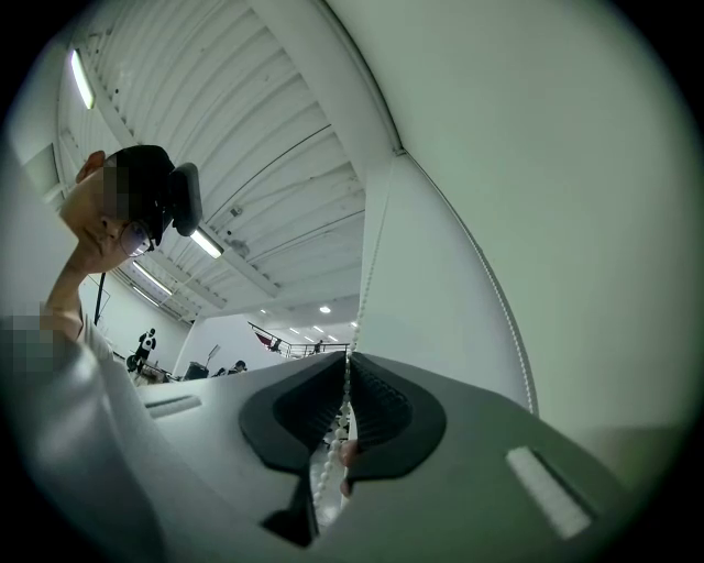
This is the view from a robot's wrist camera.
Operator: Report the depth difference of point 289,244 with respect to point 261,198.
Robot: Something like 0.40 m.
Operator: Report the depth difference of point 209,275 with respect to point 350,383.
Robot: Something like 2.28 m.
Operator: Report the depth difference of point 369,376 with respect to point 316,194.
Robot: Something like -1.19 m.
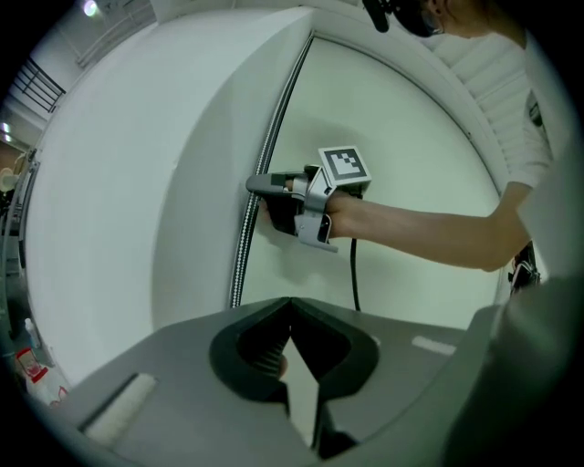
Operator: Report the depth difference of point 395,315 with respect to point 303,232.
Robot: Something like 0.10 m.
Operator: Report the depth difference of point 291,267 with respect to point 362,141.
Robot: Something like -0.05 m.
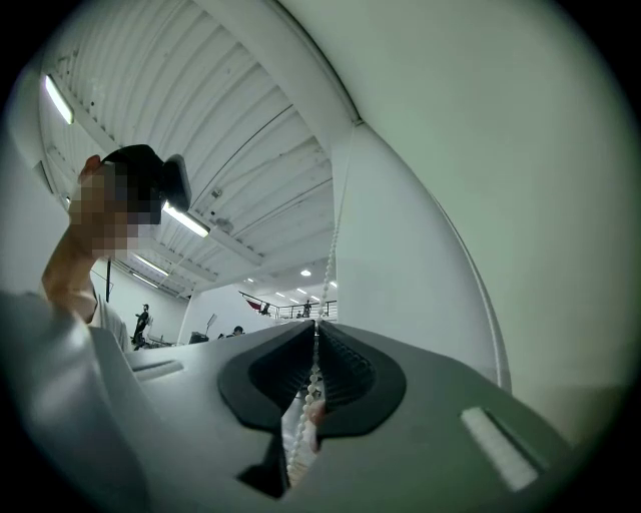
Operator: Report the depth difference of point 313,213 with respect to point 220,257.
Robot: Something like -0.89 m.
